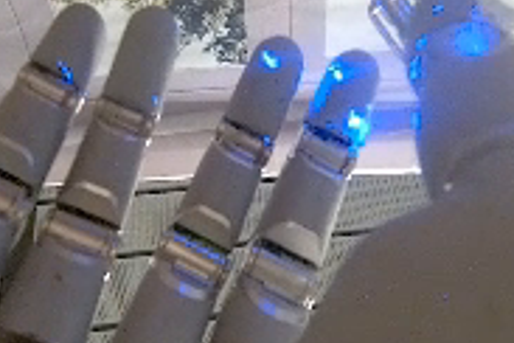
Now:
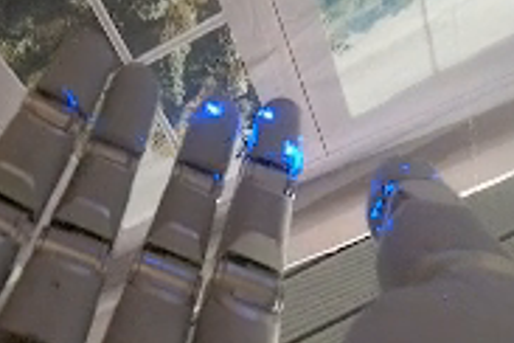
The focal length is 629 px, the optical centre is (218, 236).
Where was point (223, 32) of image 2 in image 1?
out of view
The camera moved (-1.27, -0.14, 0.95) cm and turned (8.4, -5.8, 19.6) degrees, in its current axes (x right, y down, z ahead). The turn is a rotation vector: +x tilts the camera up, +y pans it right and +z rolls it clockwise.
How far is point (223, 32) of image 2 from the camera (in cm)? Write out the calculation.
Same point in image 1: out of view, so can't triangulate
Depth by eye ≈ 69.7 cm
